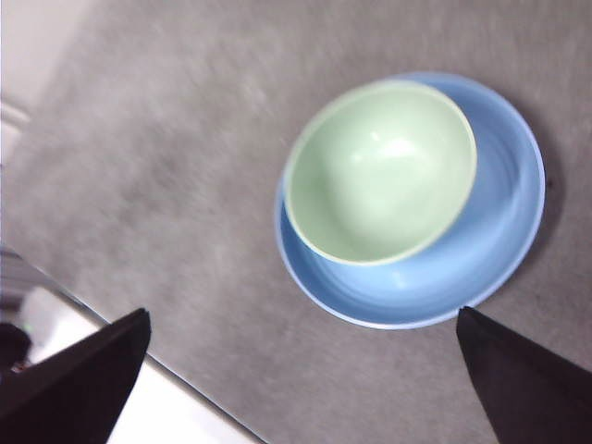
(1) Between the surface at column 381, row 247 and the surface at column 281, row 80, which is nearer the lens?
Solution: the surface at column 381, row 247
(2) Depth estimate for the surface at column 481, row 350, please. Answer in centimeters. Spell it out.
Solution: eleven centimetres
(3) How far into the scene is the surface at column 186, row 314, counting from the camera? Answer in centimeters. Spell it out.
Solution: forty-one centimetres
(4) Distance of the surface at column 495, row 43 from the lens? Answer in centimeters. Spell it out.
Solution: thirty-four centimetres
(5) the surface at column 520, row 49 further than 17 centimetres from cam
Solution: yes
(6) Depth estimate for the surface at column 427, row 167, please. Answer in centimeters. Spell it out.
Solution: thirty-three centimetres
